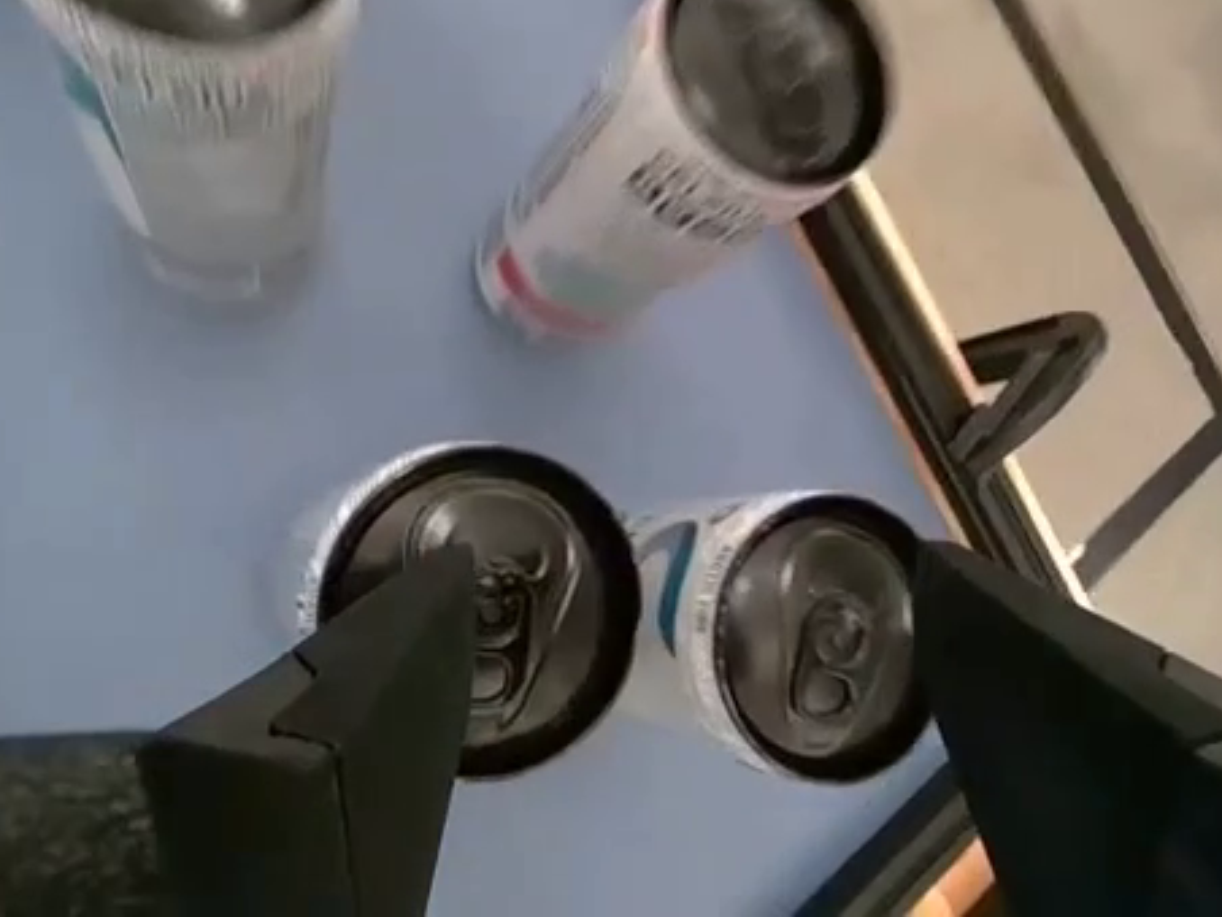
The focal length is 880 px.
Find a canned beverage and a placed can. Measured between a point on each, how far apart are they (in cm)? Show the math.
Canned beverage: at (728, 123), depth ≈ 17.4 cm
Placed can: at (198, 28), depth ≈ 14.3 cm
Offset across the image ≈ 9.1 cm
Depth offset = 17.4 - 14.3 = 3.1 cm
Total distance = sqrt(offset across the image^2 + depth offset^2) = sqrt(9.1^2 + 3.1^2) = 9.6 cm
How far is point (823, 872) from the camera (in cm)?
32.3
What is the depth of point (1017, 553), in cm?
36.3
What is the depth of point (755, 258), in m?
0.352
